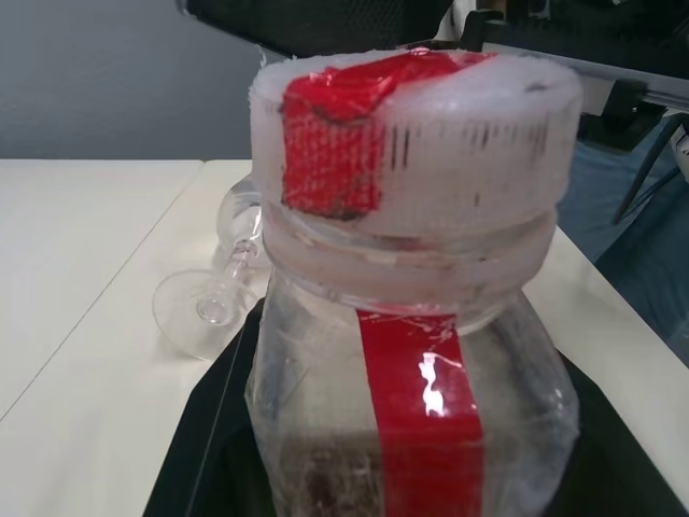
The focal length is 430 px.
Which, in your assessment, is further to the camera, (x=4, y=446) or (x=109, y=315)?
(x=109, y=315)

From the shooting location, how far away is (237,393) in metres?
0.07

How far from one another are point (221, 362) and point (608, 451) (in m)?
0.06

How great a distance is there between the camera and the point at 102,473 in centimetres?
20.5

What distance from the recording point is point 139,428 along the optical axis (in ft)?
0.75

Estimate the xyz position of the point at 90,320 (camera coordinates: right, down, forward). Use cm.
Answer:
(-18.1, 4.3, 29.8)

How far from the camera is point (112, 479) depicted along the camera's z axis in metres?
0.20

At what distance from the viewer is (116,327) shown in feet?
0.96

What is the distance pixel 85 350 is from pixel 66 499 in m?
0.10

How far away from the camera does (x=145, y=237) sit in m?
0.40

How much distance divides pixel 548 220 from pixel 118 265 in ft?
1.21

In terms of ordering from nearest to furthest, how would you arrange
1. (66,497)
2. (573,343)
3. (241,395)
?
(241,395) < (66,497) < (573,343)

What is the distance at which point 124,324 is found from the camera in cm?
29.4

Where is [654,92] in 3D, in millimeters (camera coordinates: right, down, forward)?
(67, -36, 91)

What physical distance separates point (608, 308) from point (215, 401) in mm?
336

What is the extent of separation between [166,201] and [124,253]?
109 mm

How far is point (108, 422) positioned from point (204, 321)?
85 mm

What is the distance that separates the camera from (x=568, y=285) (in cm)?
34.4

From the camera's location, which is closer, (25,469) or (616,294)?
(25,469)

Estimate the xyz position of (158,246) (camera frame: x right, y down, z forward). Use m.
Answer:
(-0.170, -0.013, 0.386)

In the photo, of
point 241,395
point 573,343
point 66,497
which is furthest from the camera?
point 573,343

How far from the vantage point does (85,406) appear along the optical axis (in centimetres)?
23.8

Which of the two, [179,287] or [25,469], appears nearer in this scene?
[25,469]
